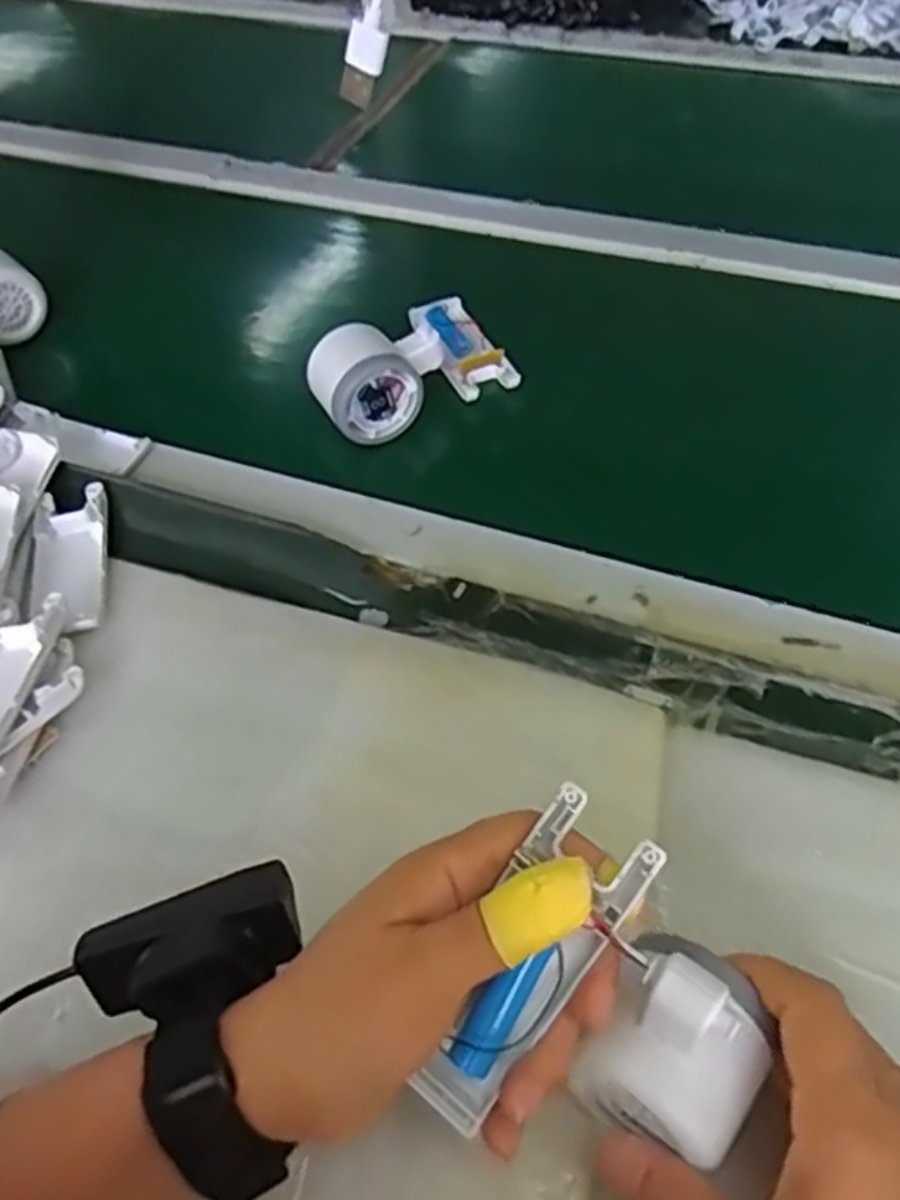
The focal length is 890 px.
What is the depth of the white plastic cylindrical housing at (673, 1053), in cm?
28.4
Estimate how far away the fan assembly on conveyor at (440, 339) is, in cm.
57.3
